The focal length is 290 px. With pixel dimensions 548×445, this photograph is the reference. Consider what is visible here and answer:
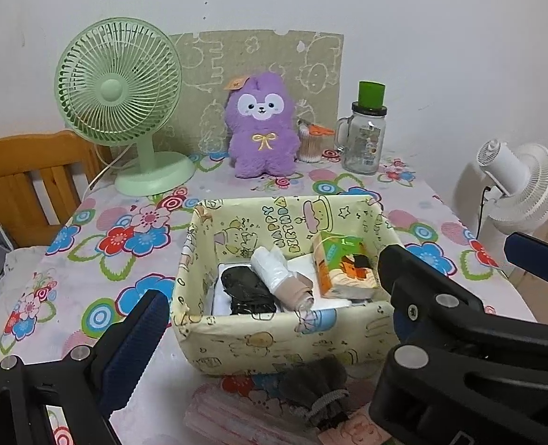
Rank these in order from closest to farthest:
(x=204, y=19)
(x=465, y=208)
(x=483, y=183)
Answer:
(x=204, y=19) → (x=483, y=183) → (x=465, y=208)

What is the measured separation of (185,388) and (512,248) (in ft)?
0.92

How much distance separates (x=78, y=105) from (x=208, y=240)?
1.041 ft

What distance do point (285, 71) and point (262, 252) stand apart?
44.3cm

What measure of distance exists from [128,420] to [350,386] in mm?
208

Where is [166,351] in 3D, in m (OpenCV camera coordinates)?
(-0.109, 0.131, 0.259)

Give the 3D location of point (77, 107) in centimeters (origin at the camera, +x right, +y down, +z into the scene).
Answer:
(-31.4, -17.9, 35.5)

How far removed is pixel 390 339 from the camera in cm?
21.9

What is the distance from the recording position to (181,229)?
42.2 cm

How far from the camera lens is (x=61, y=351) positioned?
236 mm

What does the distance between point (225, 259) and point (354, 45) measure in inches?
21.26

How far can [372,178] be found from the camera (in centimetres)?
55.9

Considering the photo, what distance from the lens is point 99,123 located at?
0.38 meters

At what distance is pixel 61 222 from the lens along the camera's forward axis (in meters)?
0.69

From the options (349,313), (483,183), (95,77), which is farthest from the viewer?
(483,183)

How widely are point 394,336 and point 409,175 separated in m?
0.45

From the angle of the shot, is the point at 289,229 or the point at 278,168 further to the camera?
the point at 278,168

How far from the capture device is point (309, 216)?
0.32m

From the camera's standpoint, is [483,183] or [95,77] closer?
[95,77]

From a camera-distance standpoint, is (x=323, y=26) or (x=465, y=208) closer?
(x=323, y=26)

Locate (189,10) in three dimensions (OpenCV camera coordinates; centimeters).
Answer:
(-18.0, -43.9, 46.5)

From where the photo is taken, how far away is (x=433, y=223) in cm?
43.6

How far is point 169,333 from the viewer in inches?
10.86
